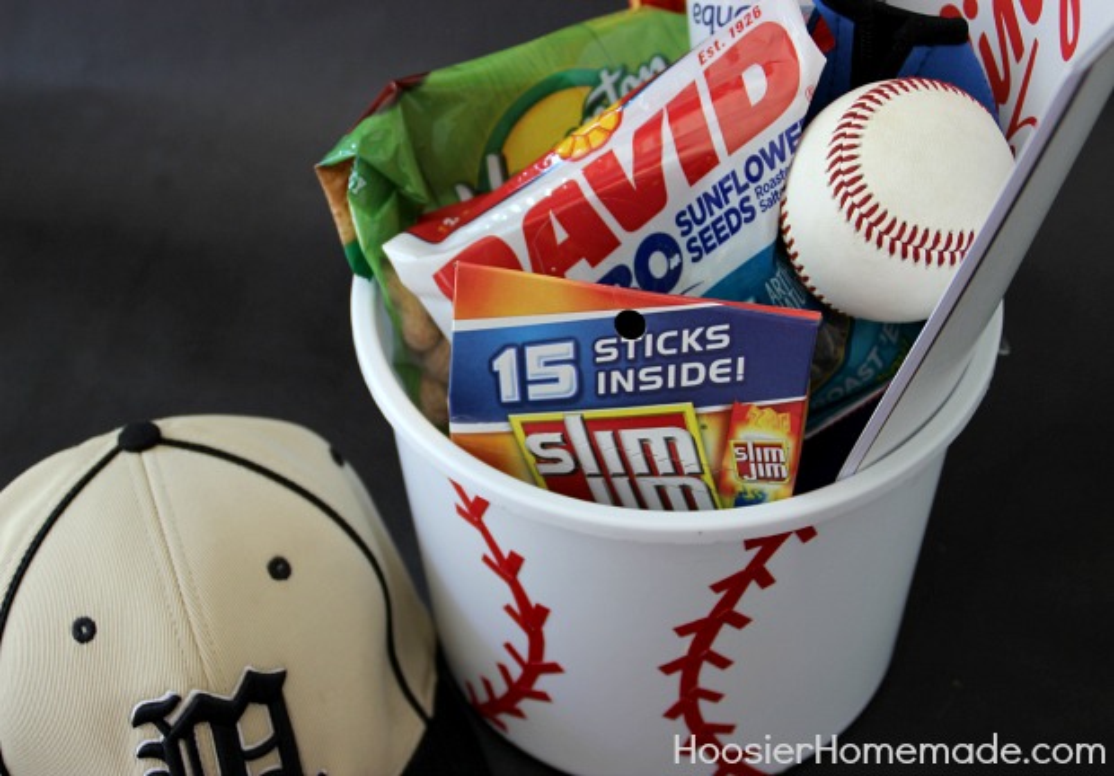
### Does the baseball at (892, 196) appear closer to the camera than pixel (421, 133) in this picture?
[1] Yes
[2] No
1

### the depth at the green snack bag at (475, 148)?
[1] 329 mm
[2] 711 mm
2

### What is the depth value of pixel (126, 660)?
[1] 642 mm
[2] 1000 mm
1

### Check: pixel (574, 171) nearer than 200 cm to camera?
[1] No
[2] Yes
2

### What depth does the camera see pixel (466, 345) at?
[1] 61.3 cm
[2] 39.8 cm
1

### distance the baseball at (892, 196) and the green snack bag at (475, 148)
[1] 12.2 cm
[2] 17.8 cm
2

